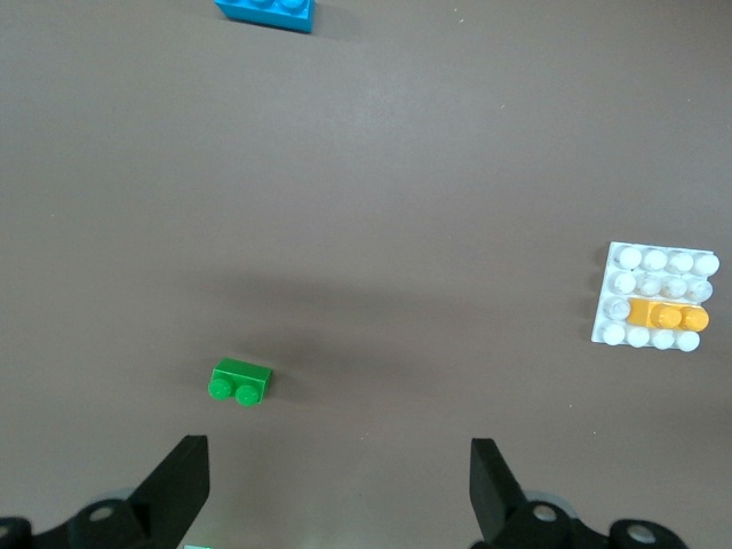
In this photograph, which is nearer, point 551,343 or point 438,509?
point 551,343

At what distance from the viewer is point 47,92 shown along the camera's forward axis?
1.587 feet

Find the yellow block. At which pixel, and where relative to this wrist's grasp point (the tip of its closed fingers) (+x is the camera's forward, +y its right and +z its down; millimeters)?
[668,315], offset (354, 363, -20)

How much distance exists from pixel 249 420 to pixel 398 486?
0.218m

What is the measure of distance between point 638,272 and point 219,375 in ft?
1.694

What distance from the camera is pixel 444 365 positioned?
1.838ft

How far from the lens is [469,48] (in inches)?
19.12

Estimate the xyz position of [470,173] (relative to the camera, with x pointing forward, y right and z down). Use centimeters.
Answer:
(51.3, 11.7, -12.3)

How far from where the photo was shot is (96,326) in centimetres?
54.0

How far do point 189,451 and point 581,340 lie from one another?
53.4cm

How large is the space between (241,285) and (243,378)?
110 mm

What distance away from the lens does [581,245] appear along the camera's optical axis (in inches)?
21.06

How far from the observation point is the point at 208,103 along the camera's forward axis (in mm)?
491

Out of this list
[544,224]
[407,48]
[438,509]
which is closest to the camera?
[407,48]

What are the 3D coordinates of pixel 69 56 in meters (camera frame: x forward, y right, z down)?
(0.477, -0.326, -0.242)

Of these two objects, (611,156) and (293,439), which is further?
(293,439)

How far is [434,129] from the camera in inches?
19.78

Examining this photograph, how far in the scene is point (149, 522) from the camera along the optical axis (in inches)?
4.46
